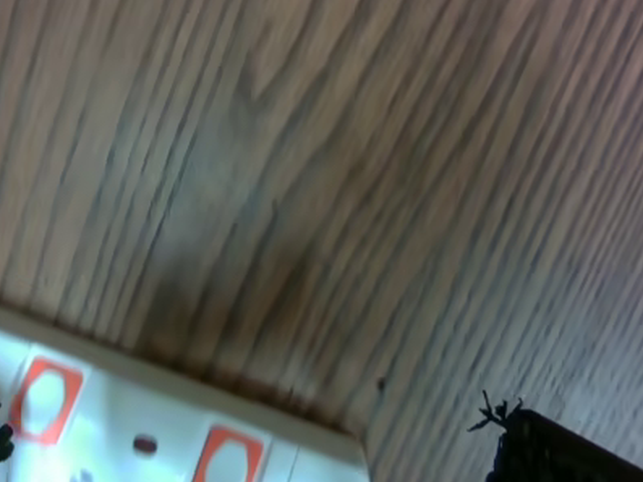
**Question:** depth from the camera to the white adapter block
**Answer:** Estimated at 5.7 inches.

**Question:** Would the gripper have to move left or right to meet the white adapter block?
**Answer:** It's left for the white adapter block.

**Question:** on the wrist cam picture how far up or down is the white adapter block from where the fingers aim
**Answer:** It's 1.6 inches down.

